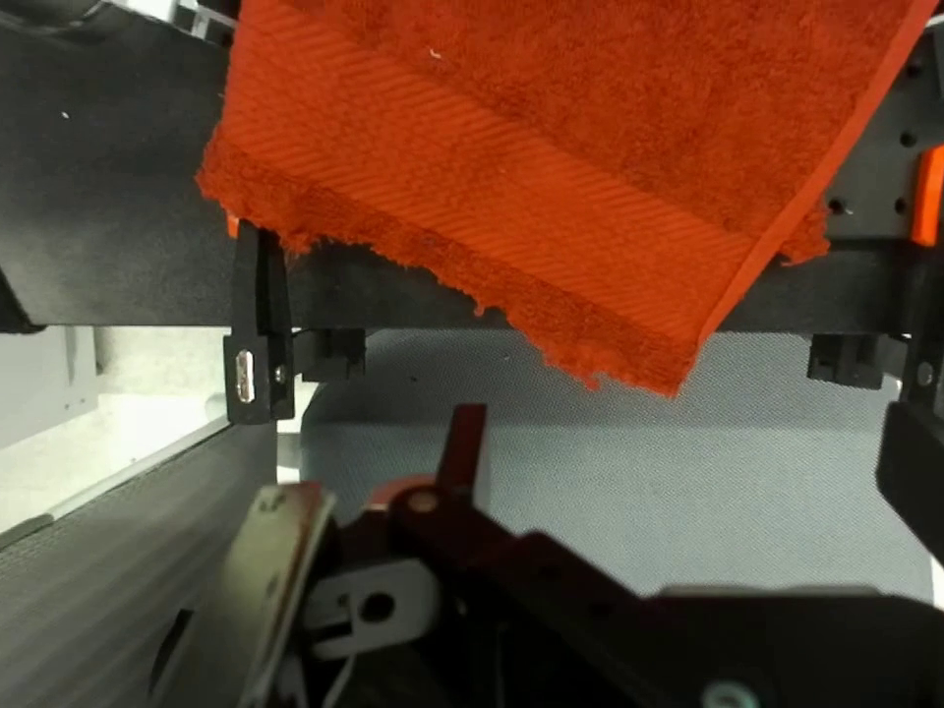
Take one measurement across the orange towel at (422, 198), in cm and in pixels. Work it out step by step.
True size ≈ 22.4 cm
Edge pixels: (207, 198), (821, 198)
Size in pixels = 821 − 207 = 614 px
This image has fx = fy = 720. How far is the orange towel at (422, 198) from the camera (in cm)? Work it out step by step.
Distance from the camera = focal length × true size / size in pixels = 720 × 22.4 / 614 = 26.3 cm
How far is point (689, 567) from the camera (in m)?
0.56
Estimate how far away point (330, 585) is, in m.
0.10
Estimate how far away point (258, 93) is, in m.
0.25
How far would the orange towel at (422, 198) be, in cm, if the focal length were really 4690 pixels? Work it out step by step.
Distance from the camera = focal length × true size / size in pixels = 4690 × 22.4 / 614 = 171.1 cm
